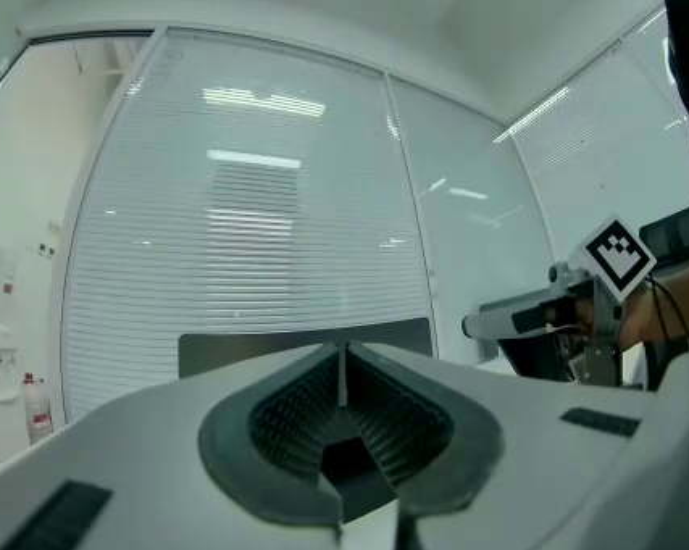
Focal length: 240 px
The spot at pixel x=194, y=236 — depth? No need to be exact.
65 cm
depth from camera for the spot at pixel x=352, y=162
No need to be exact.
92 cm
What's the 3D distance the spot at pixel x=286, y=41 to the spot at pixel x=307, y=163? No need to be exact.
77 cm
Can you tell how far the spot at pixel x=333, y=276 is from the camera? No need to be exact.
81 cm
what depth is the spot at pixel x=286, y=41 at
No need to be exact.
86 cm
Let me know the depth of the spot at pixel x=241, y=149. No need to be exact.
74 cm
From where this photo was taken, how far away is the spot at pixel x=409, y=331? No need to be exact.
84 cm
